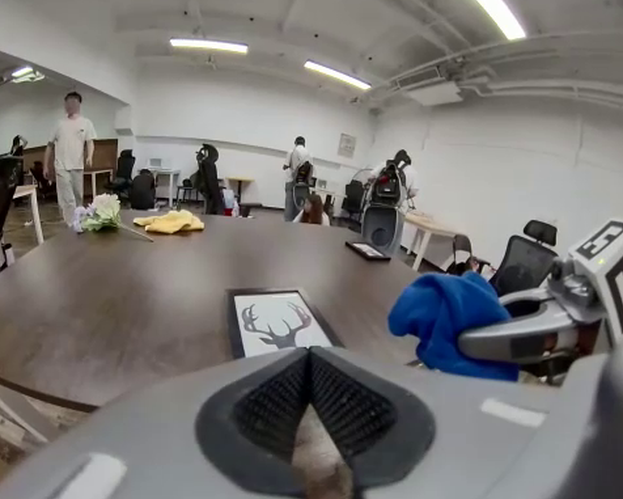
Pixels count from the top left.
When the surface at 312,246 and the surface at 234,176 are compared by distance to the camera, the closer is the surface at 312,246.
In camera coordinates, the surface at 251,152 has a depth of 3.92 metres.
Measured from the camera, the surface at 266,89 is 3.45 metres away.
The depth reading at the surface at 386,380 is 0.06 metres.
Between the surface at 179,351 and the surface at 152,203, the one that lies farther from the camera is the surface at 152,203.
